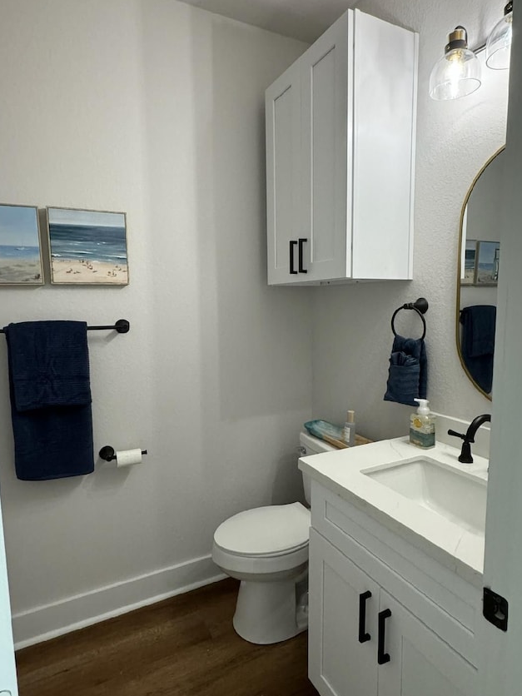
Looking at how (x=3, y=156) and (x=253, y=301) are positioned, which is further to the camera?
(x=253, y=301)

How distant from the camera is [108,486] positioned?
186 centimetres

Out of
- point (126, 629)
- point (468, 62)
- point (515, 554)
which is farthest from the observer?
point (126, 629)

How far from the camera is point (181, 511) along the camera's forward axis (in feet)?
6.69

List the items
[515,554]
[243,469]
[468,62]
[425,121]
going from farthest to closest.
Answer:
1. [243,469]
2. [425,121]
3. [468,62]
4. [515,554]

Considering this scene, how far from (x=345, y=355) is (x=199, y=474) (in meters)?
0.91

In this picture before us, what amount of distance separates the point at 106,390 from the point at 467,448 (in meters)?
1.41

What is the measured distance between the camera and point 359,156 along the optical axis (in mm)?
1462

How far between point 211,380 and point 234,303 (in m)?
0.39

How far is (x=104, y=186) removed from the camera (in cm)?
174

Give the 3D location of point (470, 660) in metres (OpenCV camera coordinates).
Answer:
(0.42, 0.63, 0.85)

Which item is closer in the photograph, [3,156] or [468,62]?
[468,62]

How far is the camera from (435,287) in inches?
61.0

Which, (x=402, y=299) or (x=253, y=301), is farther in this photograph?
(x=253, y=301)

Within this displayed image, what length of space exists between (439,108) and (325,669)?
191cm

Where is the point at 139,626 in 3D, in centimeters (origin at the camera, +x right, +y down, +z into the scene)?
(-53, 121, 184)

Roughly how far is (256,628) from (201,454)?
0.76 m

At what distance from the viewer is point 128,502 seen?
1.91 metres

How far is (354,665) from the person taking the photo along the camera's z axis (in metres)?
1.21

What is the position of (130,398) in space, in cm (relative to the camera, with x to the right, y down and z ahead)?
(-58, 22, 187)

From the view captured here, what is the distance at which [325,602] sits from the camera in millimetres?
1334

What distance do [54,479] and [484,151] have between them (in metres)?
1.99

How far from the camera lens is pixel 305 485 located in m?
1.95
